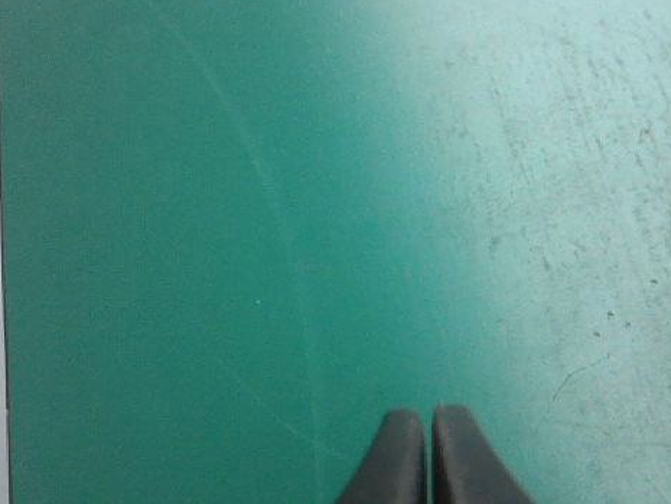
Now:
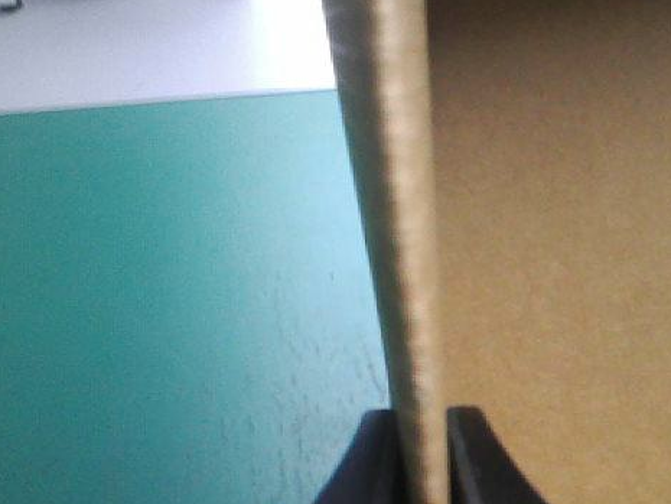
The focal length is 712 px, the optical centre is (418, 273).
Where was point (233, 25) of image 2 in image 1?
out of view
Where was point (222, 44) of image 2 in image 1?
out of view
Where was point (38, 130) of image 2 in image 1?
out of view
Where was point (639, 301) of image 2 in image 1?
out of view
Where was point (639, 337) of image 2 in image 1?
out of view
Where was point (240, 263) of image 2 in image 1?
out of view
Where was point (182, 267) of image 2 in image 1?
out of view
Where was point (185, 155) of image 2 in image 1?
out of view
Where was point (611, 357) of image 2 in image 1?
out of view
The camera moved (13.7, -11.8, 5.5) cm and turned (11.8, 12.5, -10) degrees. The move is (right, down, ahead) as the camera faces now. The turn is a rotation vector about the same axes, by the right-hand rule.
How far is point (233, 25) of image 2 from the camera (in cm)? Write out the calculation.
In image 1: out of view, so can't triangulate
Depth ≈ 151.9 cm
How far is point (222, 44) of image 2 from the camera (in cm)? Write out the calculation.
In image 1: out of view, so can't triangulate
Depth ≈ 148.3 cm
